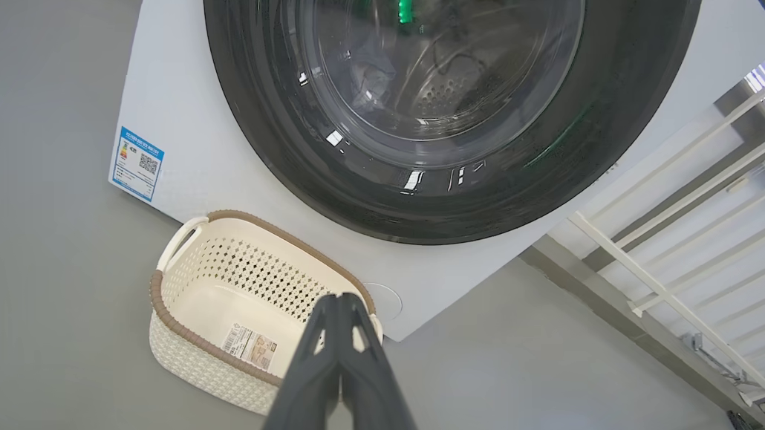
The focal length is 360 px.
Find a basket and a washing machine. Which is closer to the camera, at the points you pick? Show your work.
Basket: pixel (240, 283), depth ≈ 57.5 cm
Washing machine: pixel (405, 114), depth ≈ 43.8 cm
Depths: 43.8 < 57.5
Closer: washing machine
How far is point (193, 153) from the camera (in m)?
0.496
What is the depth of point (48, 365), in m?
0.386
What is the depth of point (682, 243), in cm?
125.3
